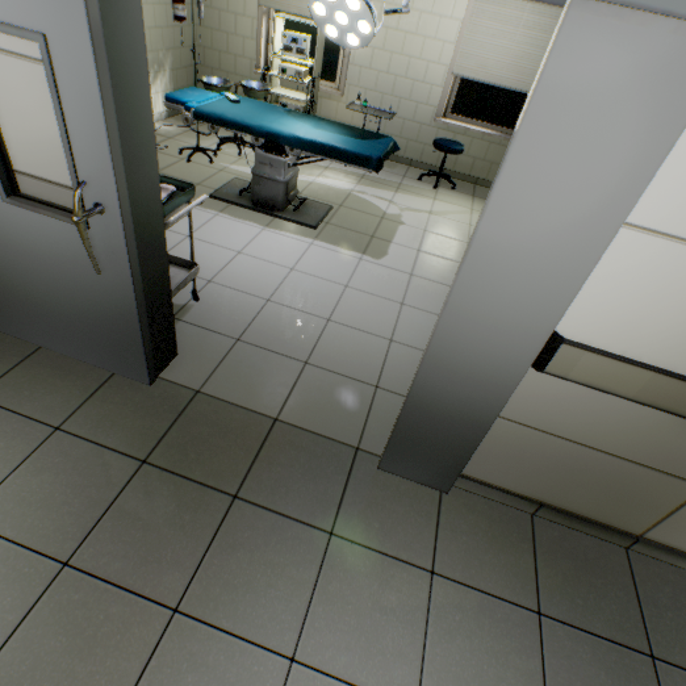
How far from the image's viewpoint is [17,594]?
5.63 ft

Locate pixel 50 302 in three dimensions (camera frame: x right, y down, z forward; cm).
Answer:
(-158, -23, 228)

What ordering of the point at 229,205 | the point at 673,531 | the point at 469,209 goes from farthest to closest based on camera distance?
the point at 469,209 → the point at 229,205 → the point at 673,531

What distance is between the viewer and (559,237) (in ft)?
4.32

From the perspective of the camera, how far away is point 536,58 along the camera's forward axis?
192 inches

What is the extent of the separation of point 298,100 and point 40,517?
5279mm

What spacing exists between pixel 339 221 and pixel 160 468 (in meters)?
3.12

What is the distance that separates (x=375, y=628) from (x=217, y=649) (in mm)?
630

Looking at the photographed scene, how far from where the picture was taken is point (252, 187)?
421cm

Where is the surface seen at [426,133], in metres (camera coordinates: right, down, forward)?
(1.19, -3.01, 5.80)

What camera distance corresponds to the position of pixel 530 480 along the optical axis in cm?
220

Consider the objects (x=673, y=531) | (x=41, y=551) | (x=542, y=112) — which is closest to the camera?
(x=542, y=112)

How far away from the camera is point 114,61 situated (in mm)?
1457

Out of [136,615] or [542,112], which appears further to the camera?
[136,615]

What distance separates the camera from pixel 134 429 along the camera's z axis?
7.54 ft

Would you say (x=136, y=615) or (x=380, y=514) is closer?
(x=136, y=615)

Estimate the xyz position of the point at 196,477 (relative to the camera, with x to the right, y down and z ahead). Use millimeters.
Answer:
(-733, 664, 2169)

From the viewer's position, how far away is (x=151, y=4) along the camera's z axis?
487cm

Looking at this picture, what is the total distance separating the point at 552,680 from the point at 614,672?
30 centimetres

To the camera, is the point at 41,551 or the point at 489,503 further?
the point at 489,503

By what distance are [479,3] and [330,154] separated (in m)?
3.13

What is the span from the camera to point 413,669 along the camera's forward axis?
1.77m

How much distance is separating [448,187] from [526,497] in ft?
15.2
